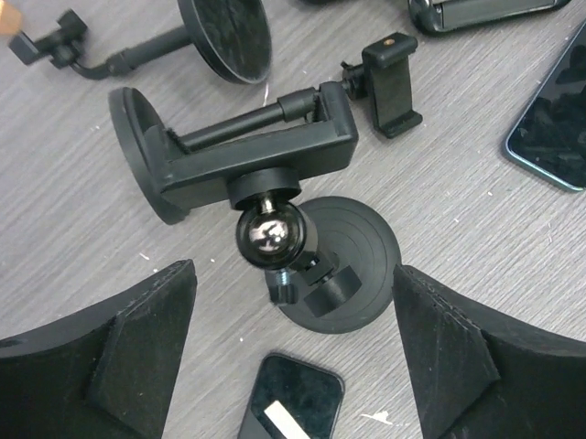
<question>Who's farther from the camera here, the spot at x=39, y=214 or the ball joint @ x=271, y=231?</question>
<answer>the spot at x=39, y=214</answer>
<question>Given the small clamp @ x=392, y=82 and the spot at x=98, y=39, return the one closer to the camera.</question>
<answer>the small clamp @ x=392, y=82</answer>
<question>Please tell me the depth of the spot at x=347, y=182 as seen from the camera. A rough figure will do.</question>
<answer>roughly 34 cm</answer>
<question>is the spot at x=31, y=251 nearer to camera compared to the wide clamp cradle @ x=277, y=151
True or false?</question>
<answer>false</answer>
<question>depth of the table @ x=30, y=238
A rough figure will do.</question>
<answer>roughly 40 cm</answer>
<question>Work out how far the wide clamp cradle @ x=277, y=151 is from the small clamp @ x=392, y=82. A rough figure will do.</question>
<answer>roughly 18 cm</answer>
